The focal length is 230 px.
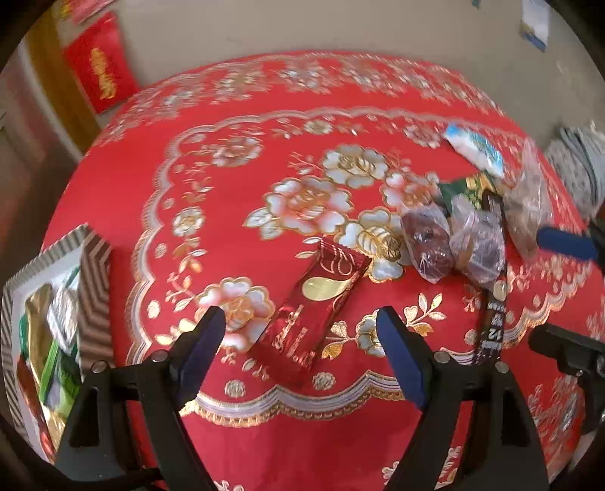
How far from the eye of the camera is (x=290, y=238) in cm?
15.3

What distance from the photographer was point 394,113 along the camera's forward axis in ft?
0.759

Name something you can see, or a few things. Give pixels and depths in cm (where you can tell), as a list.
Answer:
- tablecloth (212, 159): 19.4 cm
- blue-and-white packet (474, 147): 18.0 cm
- striped box (92, 286)
- red packet (317, 298): 12.4 cm

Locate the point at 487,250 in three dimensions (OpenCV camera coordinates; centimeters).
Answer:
(12.0, 0.1, 11.3)

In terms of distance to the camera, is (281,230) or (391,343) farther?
(281,230)

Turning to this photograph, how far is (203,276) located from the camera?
142 millimetres

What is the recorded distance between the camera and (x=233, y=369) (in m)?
0.116

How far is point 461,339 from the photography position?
11.7 centimetres

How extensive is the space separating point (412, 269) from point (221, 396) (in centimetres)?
14.3

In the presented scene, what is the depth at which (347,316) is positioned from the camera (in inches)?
5.10

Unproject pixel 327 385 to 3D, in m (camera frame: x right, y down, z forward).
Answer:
(0.015, 0.075, 0.111)

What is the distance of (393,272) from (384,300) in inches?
0.81

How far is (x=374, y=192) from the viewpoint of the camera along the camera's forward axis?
0.563 feet

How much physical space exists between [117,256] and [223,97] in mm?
247

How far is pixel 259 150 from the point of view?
196 mm

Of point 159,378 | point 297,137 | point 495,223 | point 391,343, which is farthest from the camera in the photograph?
point 297,137

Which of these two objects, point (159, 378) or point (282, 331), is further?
point (282, 331)

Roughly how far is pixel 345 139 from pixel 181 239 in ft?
0.560
